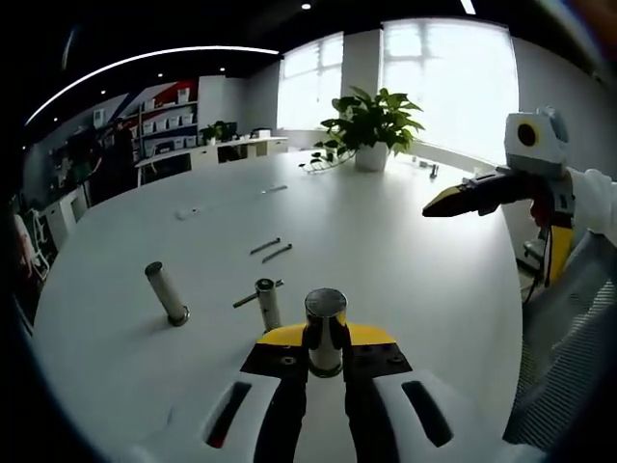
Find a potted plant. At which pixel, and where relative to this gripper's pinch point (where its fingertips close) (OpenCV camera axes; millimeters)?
[371,120], offset (189, -503, 566)

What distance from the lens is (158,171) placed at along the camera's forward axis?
2925 mm

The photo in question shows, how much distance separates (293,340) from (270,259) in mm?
179

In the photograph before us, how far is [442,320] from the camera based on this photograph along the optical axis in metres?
0.175

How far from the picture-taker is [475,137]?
1562mm

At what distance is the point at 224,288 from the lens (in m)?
0.205

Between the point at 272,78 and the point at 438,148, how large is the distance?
3808 millimetres

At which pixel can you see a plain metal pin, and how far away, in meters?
(327,329), 0.089 meters

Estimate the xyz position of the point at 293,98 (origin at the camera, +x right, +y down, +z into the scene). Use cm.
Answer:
(-54.7, -266.1, 331.5)

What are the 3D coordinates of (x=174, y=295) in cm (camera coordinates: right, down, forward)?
(-13.5, 5.5, 14.5)

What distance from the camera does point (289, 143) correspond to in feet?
12.175

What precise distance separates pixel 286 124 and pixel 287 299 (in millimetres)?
4237

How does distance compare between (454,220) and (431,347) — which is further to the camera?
(454,220)

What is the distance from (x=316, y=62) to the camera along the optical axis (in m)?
2.636

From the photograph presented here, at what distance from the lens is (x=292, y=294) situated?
20.8cm

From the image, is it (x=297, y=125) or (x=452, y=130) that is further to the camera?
(x=297, y=125)

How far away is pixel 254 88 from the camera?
395.9 centimetres

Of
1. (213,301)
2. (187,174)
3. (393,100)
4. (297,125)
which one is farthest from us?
(297,125)

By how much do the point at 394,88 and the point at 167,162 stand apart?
13.363 feet
